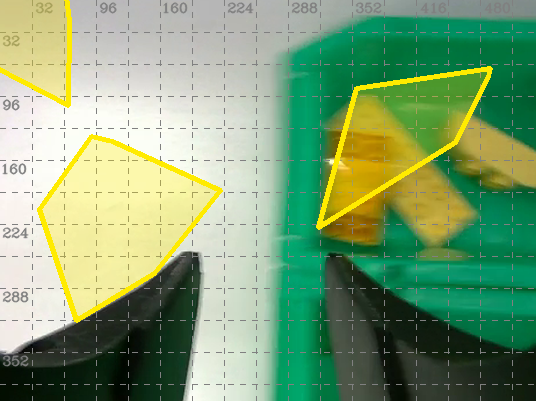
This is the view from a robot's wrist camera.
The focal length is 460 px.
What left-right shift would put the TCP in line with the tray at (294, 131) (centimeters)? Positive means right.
+1.7
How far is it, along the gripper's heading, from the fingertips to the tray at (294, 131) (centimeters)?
10.2
